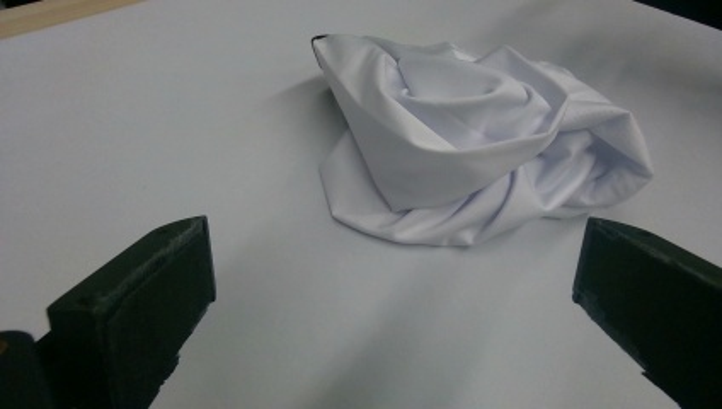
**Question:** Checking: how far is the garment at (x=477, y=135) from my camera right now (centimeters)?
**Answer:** approx. 17.6 cm

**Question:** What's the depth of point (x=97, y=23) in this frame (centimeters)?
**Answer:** approx. 30.4 cm

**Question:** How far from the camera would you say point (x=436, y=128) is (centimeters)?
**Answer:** approx. 17.7 cm

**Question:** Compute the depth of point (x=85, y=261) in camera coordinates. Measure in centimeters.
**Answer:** approx. 17.9 cm

